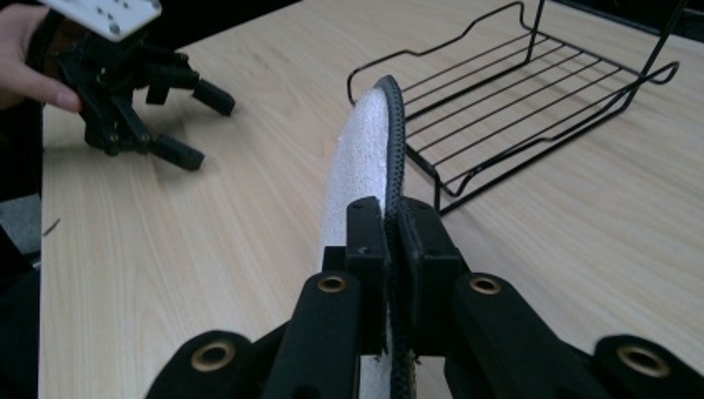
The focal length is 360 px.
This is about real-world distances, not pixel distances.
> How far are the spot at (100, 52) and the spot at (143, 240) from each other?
Approximately 153 millimeters
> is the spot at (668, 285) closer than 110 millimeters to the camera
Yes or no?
No
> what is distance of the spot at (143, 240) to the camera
Approximately 286 millimeters
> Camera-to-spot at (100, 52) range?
Approximately 284 millimeters
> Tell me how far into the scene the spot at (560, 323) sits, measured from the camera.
Approximately 198 millimeters
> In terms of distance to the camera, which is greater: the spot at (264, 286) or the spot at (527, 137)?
The spot at (527, 137)
